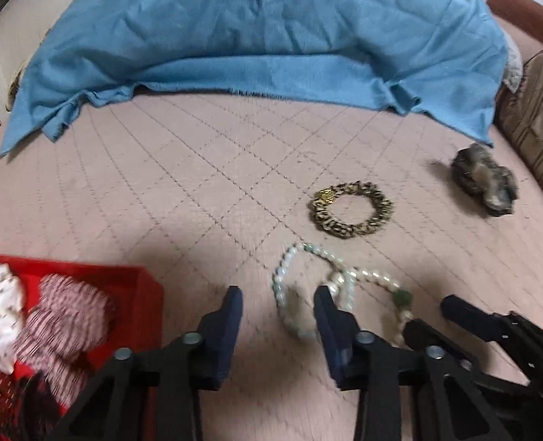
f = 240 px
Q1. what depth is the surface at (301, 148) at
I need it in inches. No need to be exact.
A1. The camera is 8 inches from the surface at (301, 148).

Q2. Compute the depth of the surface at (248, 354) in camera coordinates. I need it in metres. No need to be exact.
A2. Roughly 0.12 metres.

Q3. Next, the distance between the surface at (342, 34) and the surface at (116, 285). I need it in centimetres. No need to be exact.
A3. Straight line: 38 centimetres.

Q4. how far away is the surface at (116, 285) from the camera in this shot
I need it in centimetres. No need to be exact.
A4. It's about 13 centimetres away.

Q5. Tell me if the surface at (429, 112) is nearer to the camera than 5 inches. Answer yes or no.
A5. No.

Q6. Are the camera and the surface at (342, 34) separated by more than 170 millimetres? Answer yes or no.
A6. Yes.

